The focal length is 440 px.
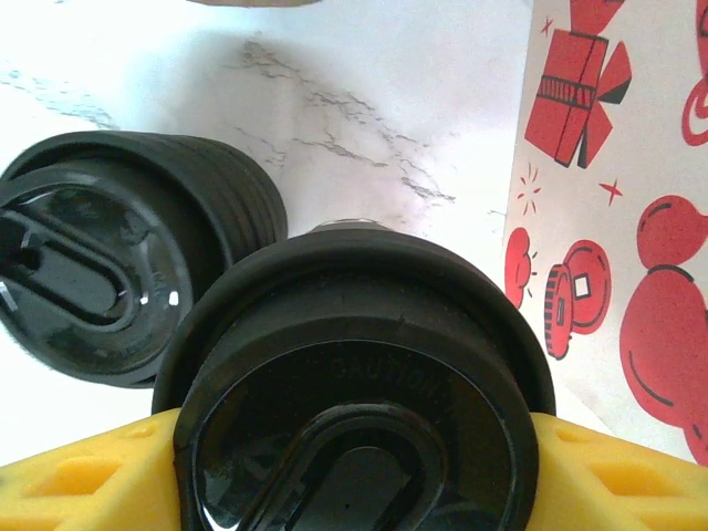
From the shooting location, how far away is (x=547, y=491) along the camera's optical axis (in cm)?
7.7

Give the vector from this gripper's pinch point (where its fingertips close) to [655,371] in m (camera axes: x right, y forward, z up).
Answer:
(0.084, 0.028, 0.007)

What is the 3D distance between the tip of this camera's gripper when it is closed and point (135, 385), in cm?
9.3

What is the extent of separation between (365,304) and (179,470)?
0.149 ft

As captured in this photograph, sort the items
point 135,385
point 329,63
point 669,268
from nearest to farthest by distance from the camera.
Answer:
point 669,268 → point 135,385 → point 329,63

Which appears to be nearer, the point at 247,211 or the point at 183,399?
the point at 183,399

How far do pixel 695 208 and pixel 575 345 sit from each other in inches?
2.71

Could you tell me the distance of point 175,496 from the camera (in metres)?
0.081

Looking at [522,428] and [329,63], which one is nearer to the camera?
[522,428]

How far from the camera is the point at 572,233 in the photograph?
16.7cm

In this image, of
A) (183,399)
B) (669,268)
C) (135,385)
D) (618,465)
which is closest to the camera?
(618,465)

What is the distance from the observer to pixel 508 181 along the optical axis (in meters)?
0.223

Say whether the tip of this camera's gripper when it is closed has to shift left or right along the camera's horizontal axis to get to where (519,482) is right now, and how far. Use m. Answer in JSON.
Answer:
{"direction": "right", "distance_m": 0.030}

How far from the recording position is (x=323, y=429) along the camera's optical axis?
7.5 centimetres

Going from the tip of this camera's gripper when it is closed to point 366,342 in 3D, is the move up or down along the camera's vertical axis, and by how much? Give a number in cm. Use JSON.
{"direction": "up", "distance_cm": 2.4}

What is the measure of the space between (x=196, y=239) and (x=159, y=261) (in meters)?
0.012

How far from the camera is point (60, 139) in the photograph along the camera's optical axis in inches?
5.16

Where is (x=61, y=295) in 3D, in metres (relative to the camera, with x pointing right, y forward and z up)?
(-0.090, 0.132, -0.008)

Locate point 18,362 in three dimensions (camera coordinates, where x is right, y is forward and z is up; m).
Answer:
(-0.183, 0.235, -0.051)

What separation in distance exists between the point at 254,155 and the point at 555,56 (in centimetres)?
14.2

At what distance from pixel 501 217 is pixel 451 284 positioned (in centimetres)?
15.6

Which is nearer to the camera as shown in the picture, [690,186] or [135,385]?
[690,186]

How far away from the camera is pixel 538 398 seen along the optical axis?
0.092 meters

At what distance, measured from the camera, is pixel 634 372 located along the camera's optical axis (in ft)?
0.425

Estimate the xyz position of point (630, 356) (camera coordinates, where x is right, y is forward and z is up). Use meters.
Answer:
(0.084, 0.132, -0.027)

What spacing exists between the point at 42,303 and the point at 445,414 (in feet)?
0.411

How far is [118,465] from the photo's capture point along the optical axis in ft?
0.226
